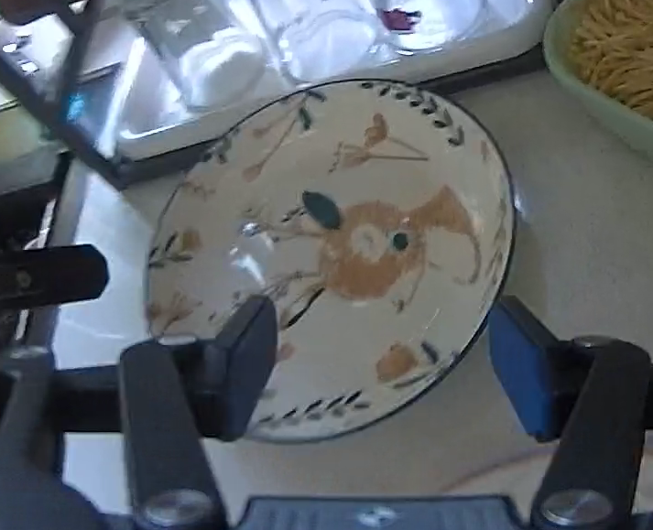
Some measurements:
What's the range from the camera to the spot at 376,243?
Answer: Approx. 32.3 cm.
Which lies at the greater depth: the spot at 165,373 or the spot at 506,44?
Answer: The spot at 506,44.
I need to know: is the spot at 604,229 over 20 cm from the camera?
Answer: Yep.
